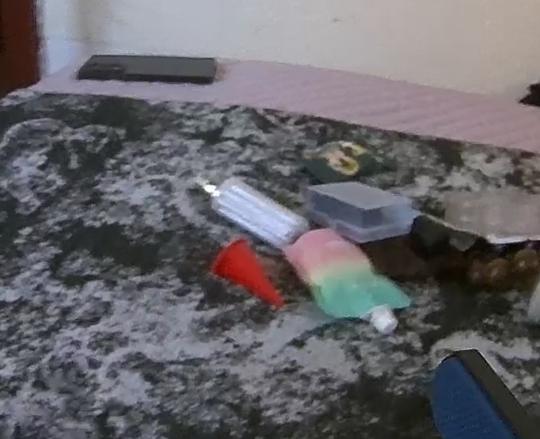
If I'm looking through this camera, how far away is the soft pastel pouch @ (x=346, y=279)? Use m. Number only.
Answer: 0.341
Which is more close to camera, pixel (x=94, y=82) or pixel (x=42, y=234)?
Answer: pixel (x=42, y=234)
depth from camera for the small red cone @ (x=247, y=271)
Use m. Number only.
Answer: 0.349
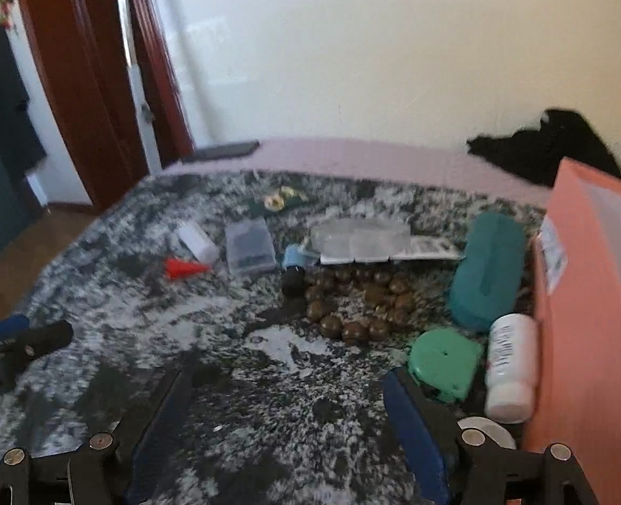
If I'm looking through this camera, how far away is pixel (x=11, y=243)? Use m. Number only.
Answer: 1.670
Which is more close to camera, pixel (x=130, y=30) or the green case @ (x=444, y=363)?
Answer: green case @ (x=444, y=363)
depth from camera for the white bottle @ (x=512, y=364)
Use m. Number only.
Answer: 0.204
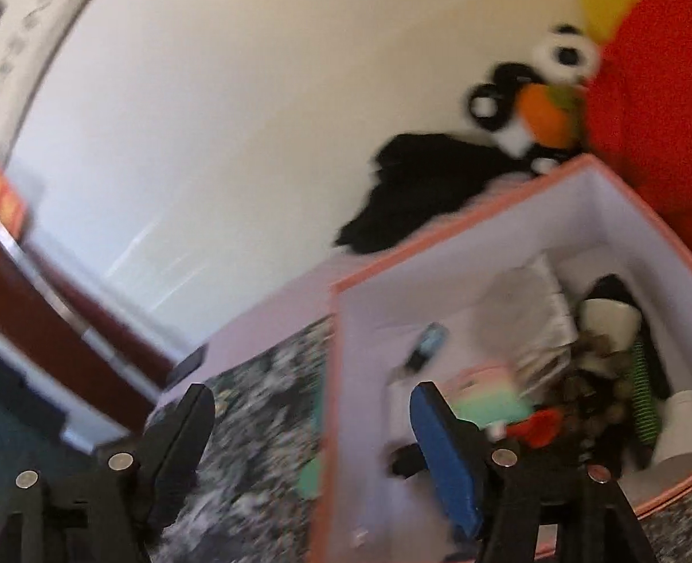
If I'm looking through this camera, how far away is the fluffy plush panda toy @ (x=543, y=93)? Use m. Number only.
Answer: 0.407
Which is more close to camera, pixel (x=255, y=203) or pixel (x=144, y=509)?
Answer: pixel (x=144, y=509)
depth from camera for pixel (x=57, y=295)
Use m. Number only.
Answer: 0.866
